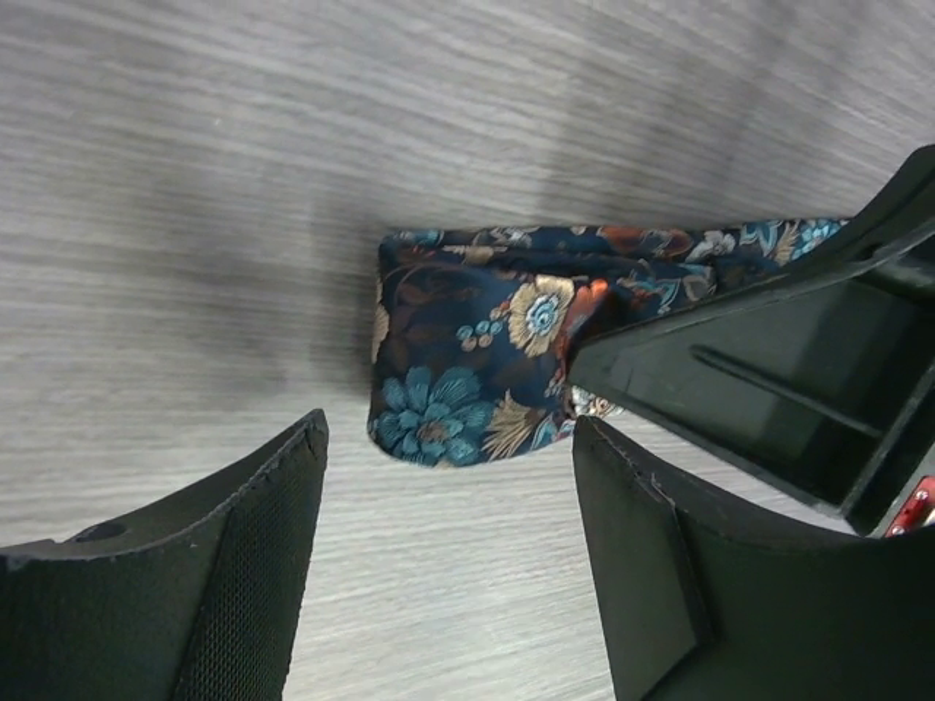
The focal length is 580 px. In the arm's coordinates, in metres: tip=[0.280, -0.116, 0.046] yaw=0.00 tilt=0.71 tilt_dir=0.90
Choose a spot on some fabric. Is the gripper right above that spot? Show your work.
Fabric: at (482, 307)
Going straight down, the gripper lands at: (456, 423)
Offset right in the picture ≈ 0.007 m
Offset up in the picture ≈ 0.031 m
Picture right, in the arm's axes = (cos(yaw), sin(yaw)) = (cos(0.00), sin(0.00)) = (1.000, 0.000)
Picture up, in the arm's axes = (-sin(yaw), cos(yaw)) = (0.000, 1.000)
Move = offset right · picture right + offset up · picture up = 0.007 · (1.000, 0.000) + 0.031 · (0.000, 1.000) = (0.007, 0.031) m
New position = tip + move = (0.280, -0.116) + (0.007, 0.031) = (0.287, -0.085) m
Length of the move = √(0.007² + 0.031²) = 0.032 m
Lined up (within 0.02 m)? 0.032 ≥ 0.02, so no
